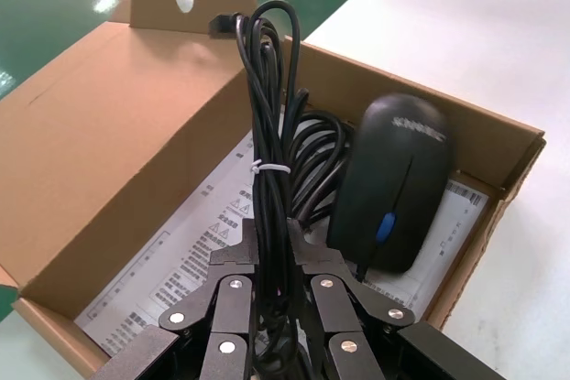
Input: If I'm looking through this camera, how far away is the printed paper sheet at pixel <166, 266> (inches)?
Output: 10.5 inches
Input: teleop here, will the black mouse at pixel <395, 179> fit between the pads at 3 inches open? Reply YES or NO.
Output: YES
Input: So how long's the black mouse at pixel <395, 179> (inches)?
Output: 3.9 inches
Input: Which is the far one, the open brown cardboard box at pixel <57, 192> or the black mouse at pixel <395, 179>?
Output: the open brown cardboard box
